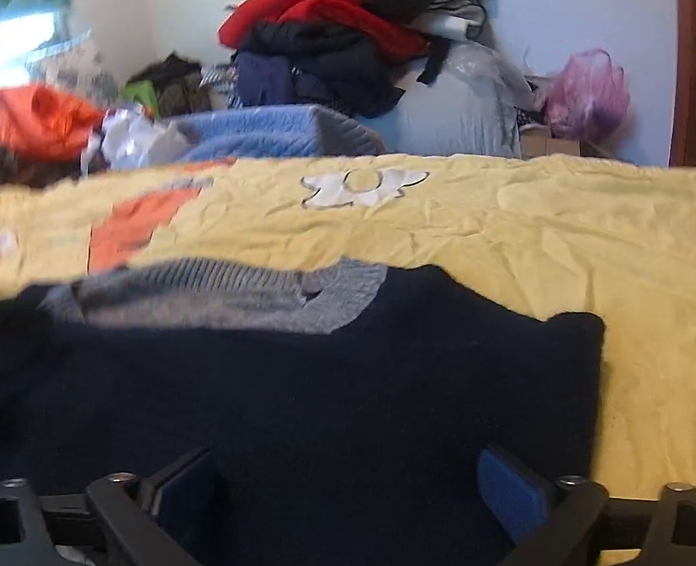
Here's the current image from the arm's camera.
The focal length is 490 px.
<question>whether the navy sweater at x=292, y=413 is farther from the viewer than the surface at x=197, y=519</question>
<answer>Yes</answer>
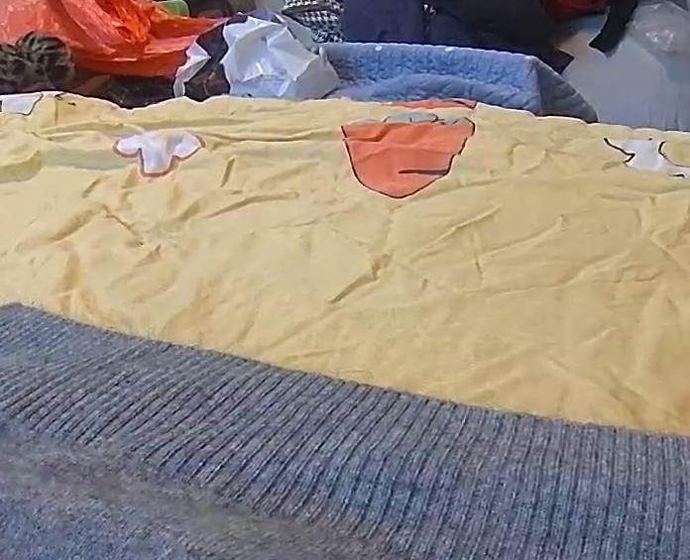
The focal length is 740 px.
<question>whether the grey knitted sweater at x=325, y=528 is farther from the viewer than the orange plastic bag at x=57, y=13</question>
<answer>No</answer>
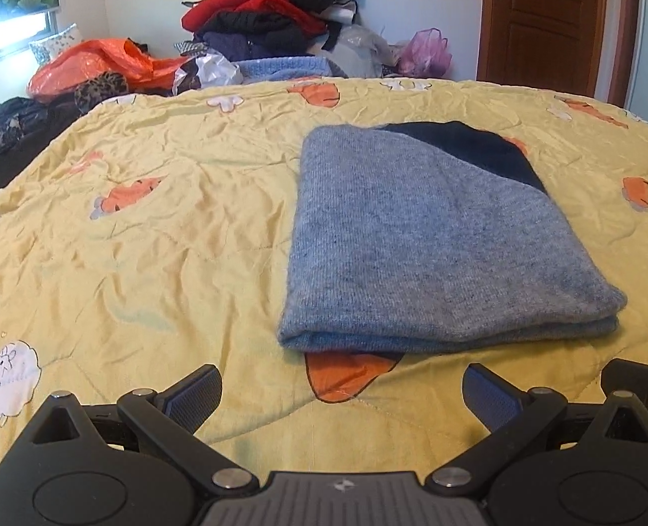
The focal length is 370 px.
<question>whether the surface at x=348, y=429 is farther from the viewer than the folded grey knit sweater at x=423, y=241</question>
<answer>No</answer>
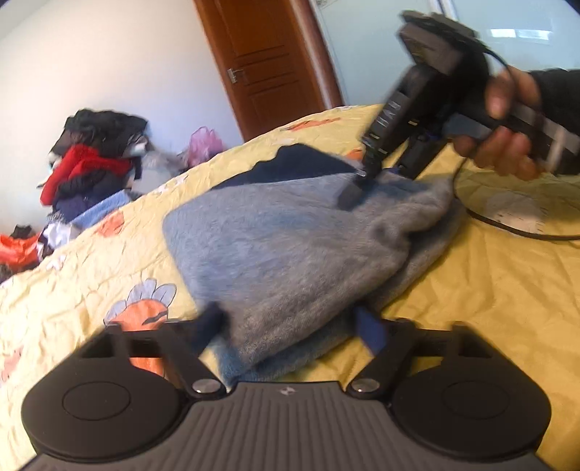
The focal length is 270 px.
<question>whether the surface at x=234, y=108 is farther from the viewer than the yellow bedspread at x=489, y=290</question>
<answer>Yes</answer>
